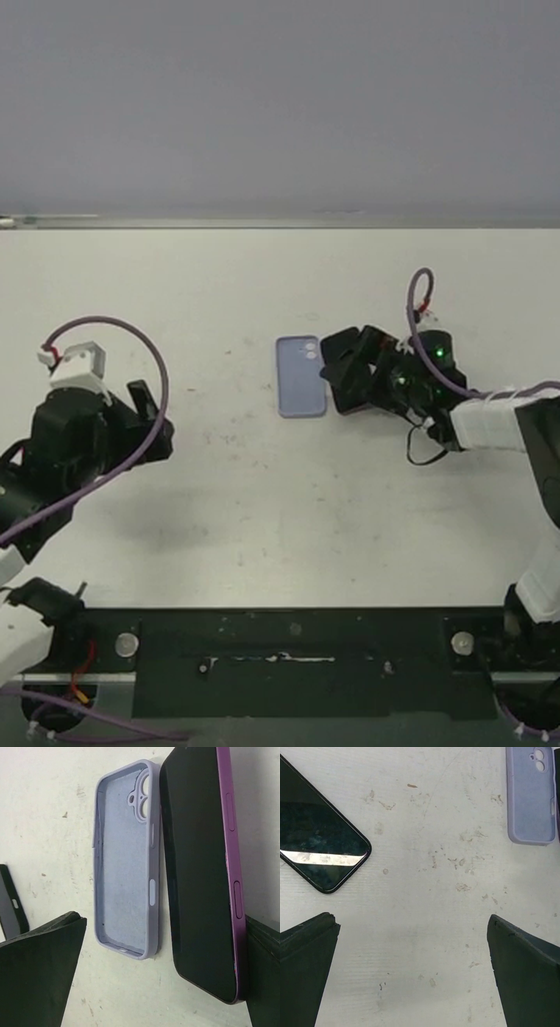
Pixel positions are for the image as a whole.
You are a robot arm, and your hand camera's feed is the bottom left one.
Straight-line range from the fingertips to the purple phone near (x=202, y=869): 4.0 cm.
